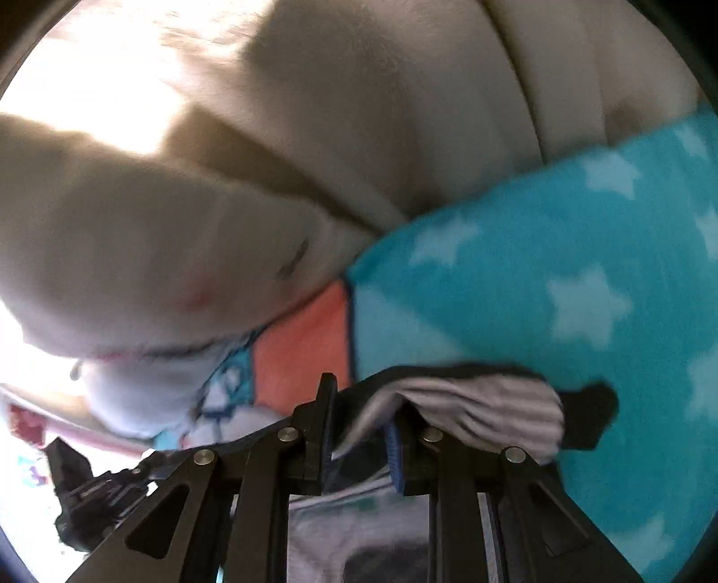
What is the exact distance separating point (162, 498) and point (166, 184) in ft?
0.416

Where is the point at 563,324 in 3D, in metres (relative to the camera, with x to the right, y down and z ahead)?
(0.123, 0.009, 0.128)

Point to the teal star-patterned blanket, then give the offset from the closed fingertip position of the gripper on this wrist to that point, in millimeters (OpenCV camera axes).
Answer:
(561,269), offset (128, -61, 6)

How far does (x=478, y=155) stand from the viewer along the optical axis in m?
0.183

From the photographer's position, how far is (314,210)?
0.190m

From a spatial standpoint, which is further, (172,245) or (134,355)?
(134,355)

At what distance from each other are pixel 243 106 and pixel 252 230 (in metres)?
0.077

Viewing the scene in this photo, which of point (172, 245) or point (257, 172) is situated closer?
point (172, 245)

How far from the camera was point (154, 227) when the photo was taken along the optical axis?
109mm

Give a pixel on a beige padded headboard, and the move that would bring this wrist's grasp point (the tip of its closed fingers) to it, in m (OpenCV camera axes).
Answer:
(404, 112), offset (0.033, -0.169, 0.021)

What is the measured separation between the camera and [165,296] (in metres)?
0.152

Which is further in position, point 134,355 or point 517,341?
point 134,355

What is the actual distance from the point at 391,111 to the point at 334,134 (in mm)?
42

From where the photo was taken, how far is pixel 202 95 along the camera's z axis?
100mm

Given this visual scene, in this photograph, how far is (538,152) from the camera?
17.3cm

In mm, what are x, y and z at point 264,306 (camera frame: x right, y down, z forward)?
(-79, -2, 236)

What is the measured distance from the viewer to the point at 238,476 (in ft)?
0.204

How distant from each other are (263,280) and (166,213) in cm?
9.7

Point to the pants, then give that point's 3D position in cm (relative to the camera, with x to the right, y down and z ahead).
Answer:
(485, 404), at (5.4, 3.9, 10.0)

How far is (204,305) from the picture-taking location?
18.3 cm
